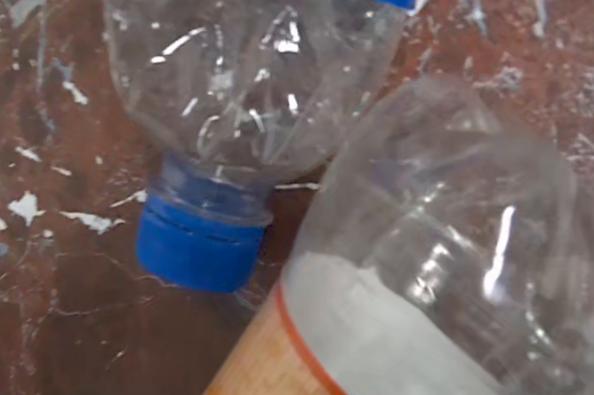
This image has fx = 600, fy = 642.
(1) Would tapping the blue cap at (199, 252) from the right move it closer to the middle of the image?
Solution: No
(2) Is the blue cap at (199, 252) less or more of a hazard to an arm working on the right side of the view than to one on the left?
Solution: Less
